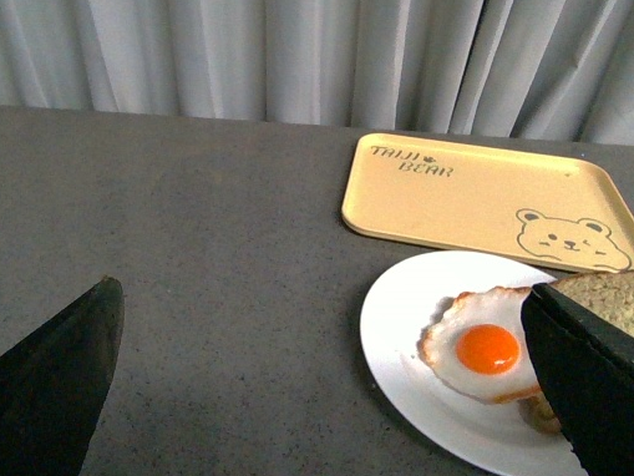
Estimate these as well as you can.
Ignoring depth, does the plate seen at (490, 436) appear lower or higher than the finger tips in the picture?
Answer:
lower
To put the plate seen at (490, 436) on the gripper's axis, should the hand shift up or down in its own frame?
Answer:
down
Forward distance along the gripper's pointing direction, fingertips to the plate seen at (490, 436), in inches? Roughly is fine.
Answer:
about 5 in
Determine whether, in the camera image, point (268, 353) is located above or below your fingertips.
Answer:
below
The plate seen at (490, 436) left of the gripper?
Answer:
no
